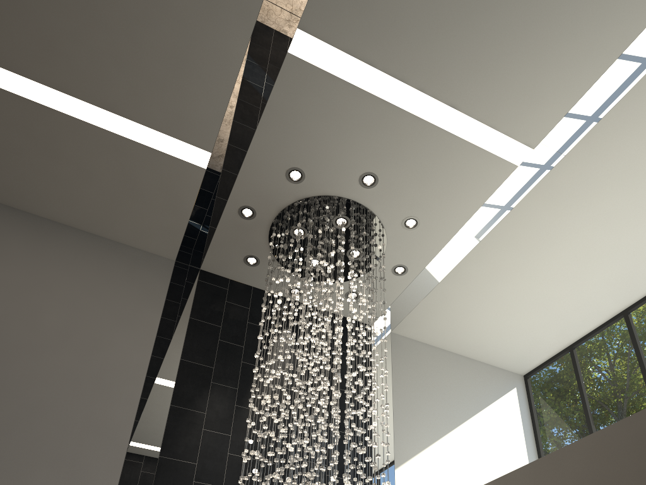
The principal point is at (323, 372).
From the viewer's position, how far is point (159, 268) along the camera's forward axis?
6.24 m

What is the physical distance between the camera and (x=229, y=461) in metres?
5.48

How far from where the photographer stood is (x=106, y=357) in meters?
5.45

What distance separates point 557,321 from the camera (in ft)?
23.1

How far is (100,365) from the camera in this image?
538 cm

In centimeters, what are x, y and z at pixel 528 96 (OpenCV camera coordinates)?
(171, -230, 453)

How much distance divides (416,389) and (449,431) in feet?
2.23

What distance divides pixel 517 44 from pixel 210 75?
2448mm

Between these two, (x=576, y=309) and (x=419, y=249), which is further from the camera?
(x=576, y=309)

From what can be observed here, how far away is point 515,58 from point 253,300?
12.1ft

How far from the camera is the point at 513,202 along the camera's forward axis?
215 inches

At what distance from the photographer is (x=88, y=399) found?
517cm

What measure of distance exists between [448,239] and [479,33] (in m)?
2.10

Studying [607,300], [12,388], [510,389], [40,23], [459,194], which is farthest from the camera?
[510,389]

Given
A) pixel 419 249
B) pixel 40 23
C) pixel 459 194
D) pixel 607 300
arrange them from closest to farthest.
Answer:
pixel 40 23 → pixel 459 194 → pixel 419 249 → pixel 607 300

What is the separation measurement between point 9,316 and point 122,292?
3.66 feet

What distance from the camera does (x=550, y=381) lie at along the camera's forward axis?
25.1 feet

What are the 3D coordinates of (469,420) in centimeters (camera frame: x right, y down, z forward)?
(195, 62, 722)

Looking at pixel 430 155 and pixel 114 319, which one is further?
pixel 114 319

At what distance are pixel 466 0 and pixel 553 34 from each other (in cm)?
73

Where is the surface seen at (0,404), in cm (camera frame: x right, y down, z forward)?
(-285, 28, 481)

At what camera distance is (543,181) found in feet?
17.2

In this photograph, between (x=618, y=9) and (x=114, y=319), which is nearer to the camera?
(x=618, y=9)
